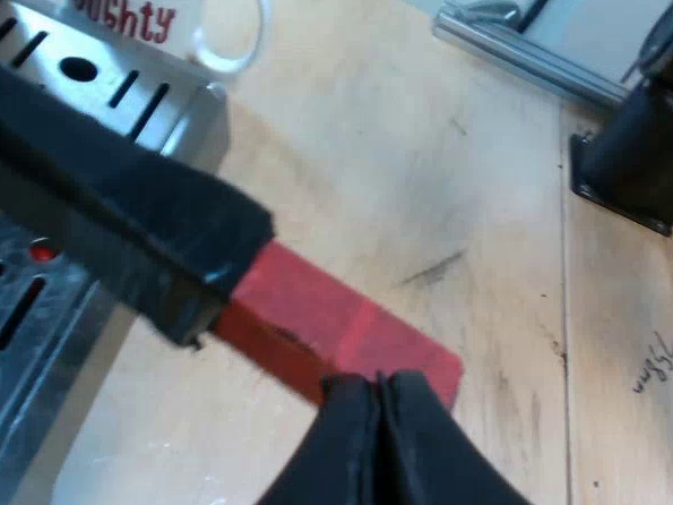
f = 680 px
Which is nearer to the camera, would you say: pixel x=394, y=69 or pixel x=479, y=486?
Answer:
Pixel x=479, y=486
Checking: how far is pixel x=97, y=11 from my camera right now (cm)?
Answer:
About 40.0 cm
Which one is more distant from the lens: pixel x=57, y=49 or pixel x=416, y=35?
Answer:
Pixel x=416, y=35
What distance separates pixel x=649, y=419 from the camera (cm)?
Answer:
About 41.6 cm
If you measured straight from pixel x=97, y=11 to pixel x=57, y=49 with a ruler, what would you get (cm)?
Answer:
About 6.1 cm
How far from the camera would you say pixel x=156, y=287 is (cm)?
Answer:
About 12.9 cm
